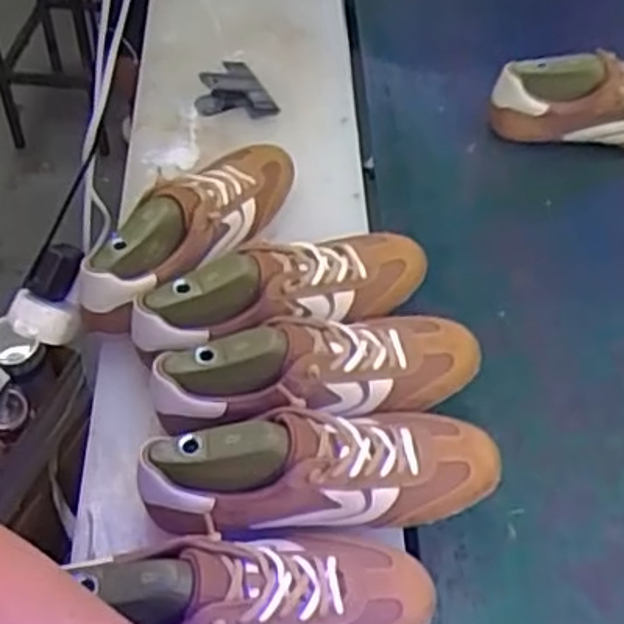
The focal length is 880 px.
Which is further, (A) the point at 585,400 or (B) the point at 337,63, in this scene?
(B) the point at 337,63

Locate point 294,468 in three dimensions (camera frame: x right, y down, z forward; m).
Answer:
(-0.013, 0.105, 0.588)

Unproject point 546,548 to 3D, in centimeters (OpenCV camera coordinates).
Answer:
(18.3, 18.6, 70.3)

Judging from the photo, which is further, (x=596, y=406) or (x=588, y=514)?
(x=596, y=406)

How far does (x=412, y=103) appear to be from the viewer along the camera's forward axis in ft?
3.398

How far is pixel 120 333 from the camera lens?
0.731 metres

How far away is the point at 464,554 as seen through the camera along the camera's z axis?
0.689 m

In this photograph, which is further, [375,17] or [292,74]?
[375,17]

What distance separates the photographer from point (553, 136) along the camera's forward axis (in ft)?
3.287

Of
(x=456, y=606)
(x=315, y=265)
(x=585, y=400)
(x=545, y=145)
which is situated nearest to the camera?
(x=456, y=606)

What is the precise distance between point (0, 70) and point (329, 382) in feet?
5.647

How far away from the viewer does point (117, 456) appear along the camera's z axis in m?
0.684

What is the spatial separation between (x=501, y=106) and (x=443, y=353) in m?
0.402

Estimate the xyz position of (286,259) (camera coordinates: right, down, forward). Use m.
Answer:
(-0.021, -0.042, 0.709)

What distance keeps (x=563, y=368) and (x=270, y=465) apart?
0.343 metres

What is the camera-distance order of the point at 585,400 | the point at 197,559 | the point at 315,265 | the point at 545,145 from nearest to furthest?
1. the point at 197,559
2. the point at 315,265
3. the point at 585,400
4. the point at 545,145

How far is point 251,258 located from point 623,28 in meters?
0.758

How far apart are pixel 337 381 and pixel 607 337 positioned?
1.036 ft

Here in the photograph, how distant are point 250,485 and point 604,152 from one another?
62.4 centimetres

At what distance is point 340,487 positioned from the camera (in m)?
0.598

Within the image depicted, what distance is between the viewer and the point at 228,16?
114.5 centimetres

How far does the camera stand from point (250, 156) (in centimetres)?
84.2

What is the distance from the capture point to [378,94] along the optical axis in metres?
1.034
